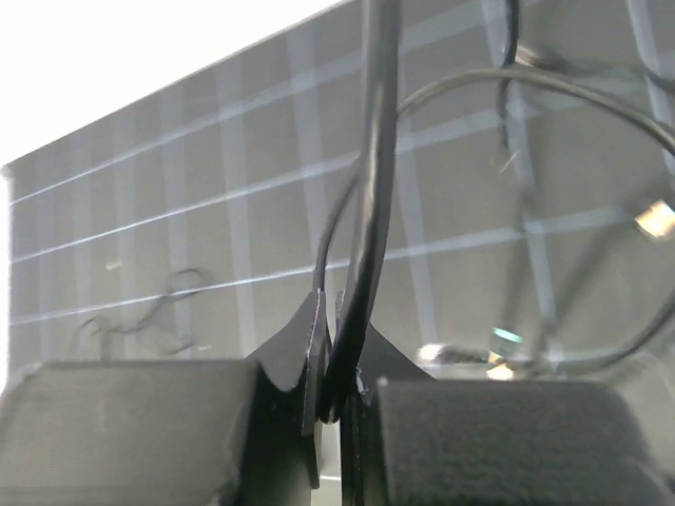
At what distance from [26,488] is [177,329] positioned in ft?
1.789

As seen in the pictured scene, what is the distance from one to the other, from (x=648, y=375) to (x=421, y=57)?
343 millimetres

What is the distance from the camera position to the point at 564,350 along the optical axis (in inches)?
13.21

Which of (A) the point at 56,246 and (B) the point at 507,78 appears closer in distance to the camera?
(B) the point at 507,78

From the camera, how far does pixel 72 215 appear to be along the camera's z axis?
662 mm

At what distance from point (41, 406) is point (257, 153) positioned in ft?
1.606

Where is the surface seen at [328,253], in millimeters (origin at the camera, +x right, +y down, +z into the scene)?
(-11, 1, 444)

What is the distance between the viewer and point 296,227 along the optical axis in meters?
0.464

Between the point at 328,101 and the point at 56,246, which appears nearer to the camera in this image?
the point at 328,101

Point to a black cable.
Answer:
[374, 158]

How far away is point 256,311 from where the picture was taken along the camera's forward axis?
1.572ft

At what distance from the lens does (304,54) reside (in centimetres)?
47.8

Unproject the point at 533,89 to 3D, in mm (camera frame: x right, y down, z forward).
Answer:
(172, -145, 363)

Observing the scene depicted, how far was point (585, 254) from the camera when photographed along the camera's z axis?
0.335 metres

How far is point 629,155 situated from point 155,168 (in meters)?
0.553

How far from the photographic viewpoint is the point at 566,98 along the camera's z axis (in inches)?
13.78

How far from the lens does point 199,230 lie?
1.741 feet

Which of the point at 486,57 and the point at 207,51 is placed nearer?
the point at 486,57
